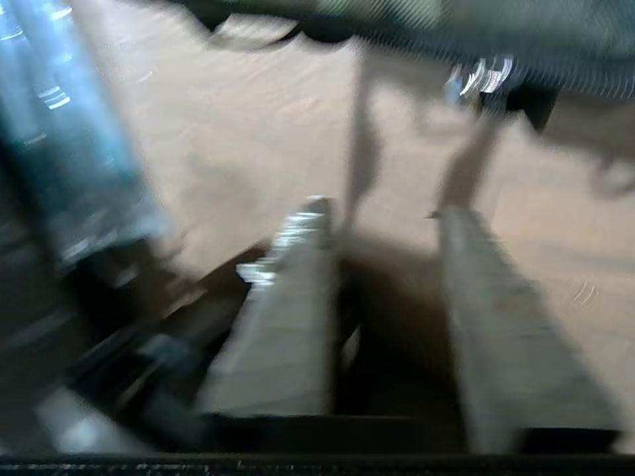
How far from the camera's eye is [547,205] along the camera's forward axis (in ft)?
1.014

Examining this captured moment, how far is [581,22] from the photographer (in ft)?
0.360

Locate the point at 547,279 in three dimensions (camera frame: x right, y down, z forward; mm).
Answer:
(192, 35, 342)

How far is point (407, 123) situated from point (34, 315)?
59.0 centimetres

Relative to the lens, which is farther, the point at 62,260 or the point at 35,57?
the point at 62,260

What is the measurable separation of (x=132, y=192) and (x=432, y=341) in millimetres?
430

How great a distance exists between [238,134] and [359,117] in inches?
5.82

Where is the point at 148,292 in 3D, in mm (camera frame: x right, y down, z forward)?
(-305, 100, 802)

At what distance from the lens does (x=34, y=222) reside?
59.7cm

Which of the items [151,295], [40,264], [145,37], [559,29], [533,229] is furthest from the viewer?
[151,295]

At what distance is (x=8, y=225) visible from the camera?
572 mm

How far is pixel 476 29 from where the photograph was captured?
0.124 meters

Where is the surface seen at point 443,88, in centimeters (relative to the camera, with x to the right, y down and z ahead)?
(9.2, -10.9, 30.6)

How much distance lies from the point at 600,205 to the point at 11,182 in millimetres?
645

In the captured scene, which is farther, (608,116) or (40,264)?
(40,264)

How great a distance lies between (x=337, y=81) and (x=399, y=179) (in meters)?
0.097

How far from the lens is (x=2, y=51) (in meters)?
0.501

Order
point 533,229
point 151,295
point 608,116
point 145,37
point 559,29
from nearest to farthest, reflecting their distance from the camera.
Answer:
point 559,29
point 608,116
point 533,229
point 145,37
point 151,295

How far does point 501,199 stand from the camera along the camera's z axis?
0.327 metres

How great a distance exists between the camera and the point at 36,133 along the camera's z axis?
1.762ft

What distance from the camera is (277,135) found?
0.421 m

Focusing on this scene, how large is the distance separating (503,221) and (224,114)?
0.291 meters

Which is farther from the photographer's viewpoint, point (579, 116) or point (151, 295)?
point (151, 295)
